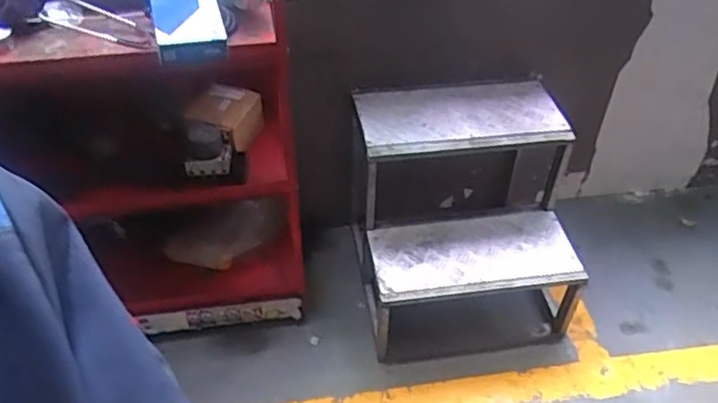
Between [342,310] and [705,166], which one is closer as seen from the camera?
[342,310]

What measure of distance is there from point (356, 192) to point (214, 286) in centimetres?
44.5

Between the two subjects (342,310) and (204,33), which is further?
(342,310)

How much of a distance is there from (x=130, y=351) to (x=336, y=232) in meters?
1.629

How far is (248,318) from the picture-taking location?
1.682 meters

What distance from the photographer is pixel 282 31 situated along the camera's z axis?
1.181 m

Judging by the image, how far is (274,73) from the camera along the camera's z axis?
4.365ft

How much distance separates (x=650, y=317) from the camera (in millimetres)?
1755

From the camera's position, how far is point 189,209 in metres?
1.465

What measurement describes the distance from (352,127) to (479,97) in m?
0.317

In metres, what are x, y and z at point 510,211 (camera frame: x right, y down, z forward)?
(0.395, 0.025, 1.732)

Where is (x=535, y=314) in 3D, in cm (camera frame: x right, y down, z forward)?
(43.8, 28.2, 165.4)

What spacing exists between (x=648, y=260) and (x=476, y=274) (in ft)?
2.255

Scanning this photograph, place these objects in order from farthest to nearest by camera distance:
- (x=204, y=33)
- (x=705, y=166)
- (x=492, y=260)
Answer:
(x=705, y=166) → (x=492, y=260) → (x=204, y=33)

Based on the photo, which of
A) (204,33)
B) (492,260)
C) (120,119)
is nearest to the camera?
(204,33)

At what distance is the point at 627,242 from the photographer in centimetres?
200.2

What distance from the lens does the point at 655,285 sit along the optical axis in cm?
186.5

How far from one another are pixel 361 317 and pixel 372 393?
0.216 meters

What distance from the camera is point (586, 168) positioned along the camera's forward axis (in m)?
2.139

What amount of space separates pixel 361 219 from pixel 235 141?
0.558 meters

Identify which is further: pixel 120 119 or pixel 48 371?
pixel 120 119

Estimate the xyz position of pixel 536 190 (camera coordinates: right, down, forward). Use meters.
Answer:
(0.545, -0.035, 2.039)

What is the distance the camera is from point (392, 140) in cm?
150.0
